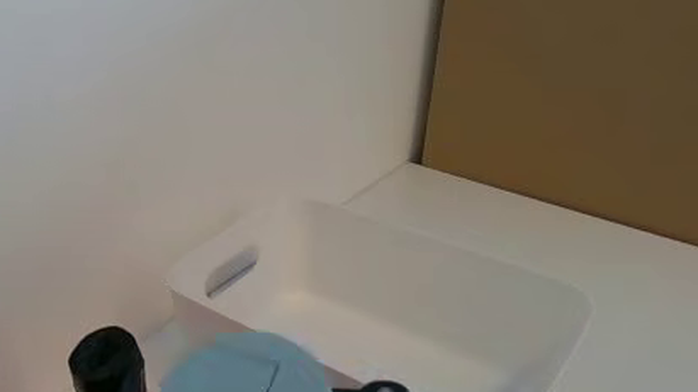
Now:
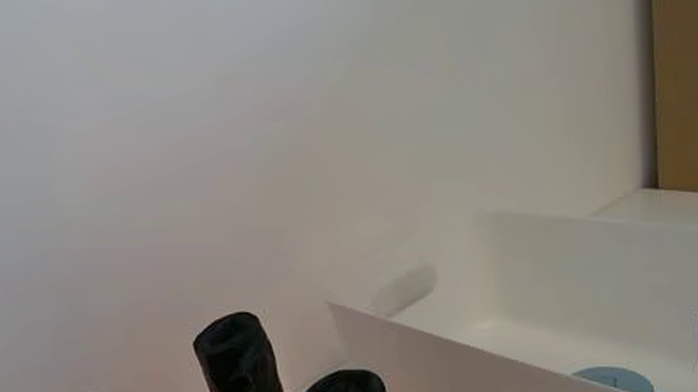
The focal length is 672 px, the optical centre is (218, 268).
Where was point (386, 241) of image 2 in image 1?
[212, 213]
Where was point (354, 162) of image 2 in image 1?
[194, 138]
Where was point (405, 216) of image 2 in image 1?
[230, 189]
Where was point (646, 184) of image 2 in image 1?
[412, 158]
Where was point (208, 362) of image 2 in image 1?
[85, 385]
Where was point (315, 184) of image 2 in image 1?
[157, 160]
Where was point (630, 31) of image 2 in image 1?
[424, 24]
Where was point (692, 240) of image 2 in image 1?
[473, 259]
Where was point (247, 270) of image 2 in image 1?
[86, 246]
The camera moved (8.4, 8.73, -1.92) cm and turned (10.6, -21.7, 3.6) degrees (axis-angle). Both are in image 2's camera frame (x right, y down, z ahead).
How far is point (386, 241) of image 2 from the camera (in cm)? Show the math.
Match in image 1: (212, 213)
Lens distortion: small
With the camera's turn undone = (212, 213) rotated by (-10.6, 21.7, -3.6) degrees = (480, 332)
Parallax in x = 480 - 386 = 94 px
Pixels from centre = 480 - 218 = 262 px
Depth = (focal length · move right - pixels from centre · move ahead) / parallax = (672 · 8.4 - 262 · (-1.92)) / 94 = (5644.8 - (-503.04)) / 94 = 6147.84 / 94 = 65.4 cm
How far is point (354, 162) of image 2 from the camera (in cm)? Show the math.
Match in image 1: (194, 138)
Lens distortion: small
With the camera's turn undone = (194, 138) rotated by (-10.6, 21.7, -3.6) degrees = (452, 255)
Parallax in x = 452 - 354 = 98 px
Pixels from centre = 452 - 218 = 234 px
Depth = (focal length · move right - pixels from centre · move ahead) / parallax = (672 · 8.4 - 234 · (-1.92)) / 98 = (5644.8 - (-449.28)) / 98 = 6094.08 / 98 = 62.2 cm
